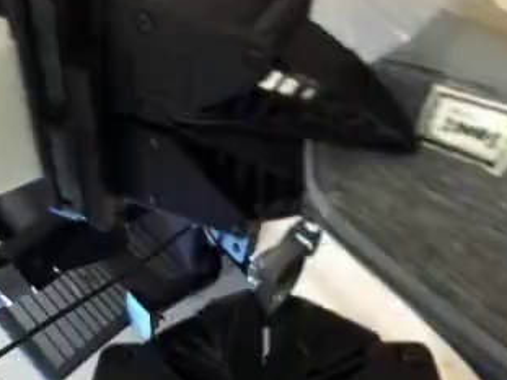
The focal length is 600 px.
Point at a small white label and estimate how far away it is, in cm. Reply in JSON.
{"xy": [473, 128], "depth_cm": 18.8}
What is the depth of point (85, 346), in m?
1.918
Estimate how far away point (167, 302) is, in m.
1.773
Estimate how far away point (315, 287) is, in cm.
42.9
